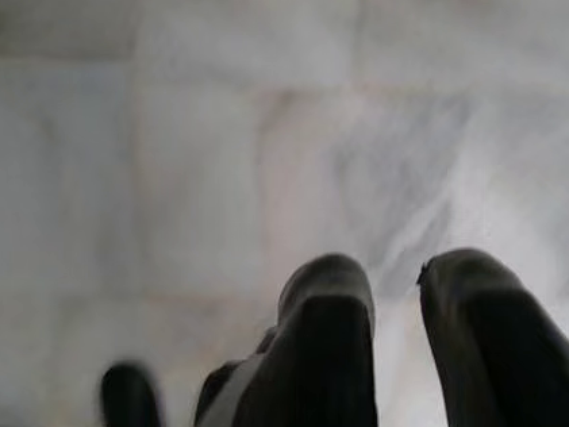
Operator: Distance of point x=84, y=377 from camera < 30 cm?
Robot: no
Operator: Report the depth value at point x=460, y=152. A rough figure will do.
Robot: about 66 cm
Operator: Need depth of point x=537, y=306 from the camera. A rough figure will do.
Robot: about 7 cm
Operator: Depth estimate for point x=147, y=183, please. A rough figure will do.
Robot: about 67 cm
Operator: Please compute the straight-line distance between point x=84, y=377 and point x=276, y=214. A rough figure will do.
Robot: about 30 cm
